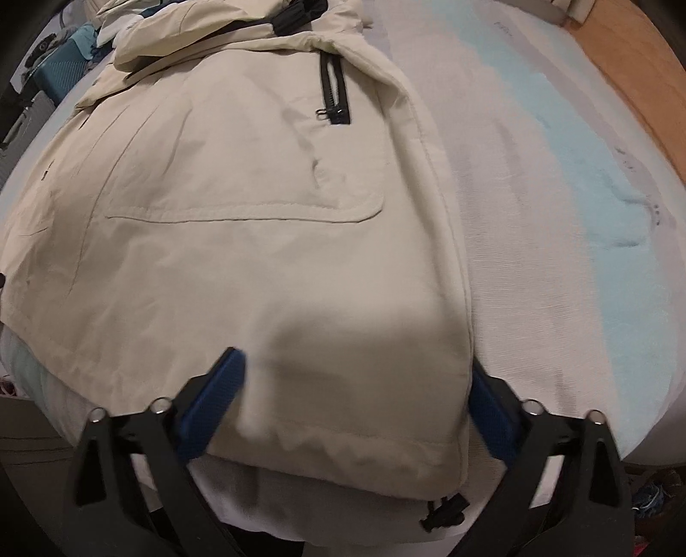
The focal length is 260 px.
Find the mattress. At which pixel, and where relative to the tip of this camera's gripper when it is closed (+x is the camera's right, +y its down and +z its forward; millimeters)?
(557,256), offset (130, -50, -2)

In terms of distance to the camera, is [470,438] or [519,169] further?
[519,169]

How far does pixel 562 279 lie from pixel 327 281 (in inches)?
5.50

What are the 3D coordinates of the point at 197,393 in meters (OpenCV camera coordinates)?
(-0.051, 0.038, 0.071)

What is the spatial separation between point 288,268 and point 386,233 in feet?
0.152

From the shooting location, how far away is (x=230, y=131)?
13.8 centimetres

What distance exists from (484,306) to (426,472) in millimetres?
82

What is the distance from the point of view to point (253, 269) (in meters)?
0.113

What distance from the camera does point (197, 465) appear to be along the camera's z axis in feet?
0.284

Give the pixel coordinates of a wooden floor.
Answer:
[634, 64]

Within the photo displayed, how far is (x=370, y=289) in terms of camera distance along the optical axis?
108mm

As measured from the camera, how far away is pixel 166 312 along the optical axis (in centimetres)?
10.6

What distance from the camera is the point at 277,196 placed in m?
0.125

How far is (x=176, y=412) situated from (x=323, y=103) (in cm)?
19.8

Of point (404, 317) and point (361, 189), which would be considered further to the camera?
point (361, 189)

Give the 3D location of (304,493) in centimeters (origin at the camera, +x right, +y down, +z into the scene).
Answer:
(-2.0, 9.6, 8.7)

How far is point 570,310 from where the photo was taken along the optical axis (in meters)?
0.116

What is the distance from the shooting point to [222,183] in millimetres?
127
